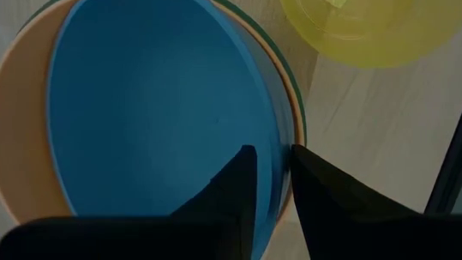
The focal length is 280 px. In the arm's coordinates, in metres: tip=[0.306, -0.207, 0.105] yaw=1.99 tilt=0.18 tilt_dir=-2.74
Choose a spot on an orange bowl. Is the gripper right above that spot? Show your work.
Orange bowl: pixel (13, 130)
Going straight down, the gripper lands at: (276, 156)
Error right in the picture ~ -0.141 m
Error up in the picture ~ 0.001 m
Picture right, in the arm's axes = (cos(yaw), sin(yaw)) = (cos(1.99), sin(1.99)) = (-0.407, 0.913)
Picture up, in the arm's axes = (-sin(yaw), cos(yaw)) = (-0.913, -0.407)
Move = error right * picture right + error up * picture up = -0.141 * (-0.407, 0.913) + 0.001 * (-0.913, -0.407) = (0.056, -0.129) m
Goal = tip + move = (0.306, -0.207) + (0.056, -0.129) = (0.362, -0.336) m
Length of the move = sqrt(0.056**2 + (-0.129)**2) = 0.141 m
Lined up (within 0.02 m)? 0.141 >= 0.02, so no
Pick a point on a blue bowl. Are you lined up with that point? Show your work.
Blue bowl: pixel (153, 87)
Going straight down, the gripper lands at: (276, 156)
Error right in the picture ~ -0.063 m
Error up in the picture ~ 0.023 m
Picture right, in the arm's axes = (cos(yaw), sin(yaw)) = (cos(1.99), sin(1.99)) = (-0.407, 0.913)
Picture up, in the arm's axes = (-sin(yaw), cos(yaw)) = (-0.913, -0.407)
Move = error right * picture right + error up * picture up = -0.063 * (-0.407, 0.913) + 0.023 * (-0.913, -0.407) = (0.005, -0.067) m
Goal = tip + move = (0.306, -0.207) + (0.005, -0.067) = (0.311, -0.274) m
Length of the move = sqrt(0.005**2 + (-0.067)**2) = 0.067 m
Lined up (within 0.02 m)? 0.067 >= 0.02, so no
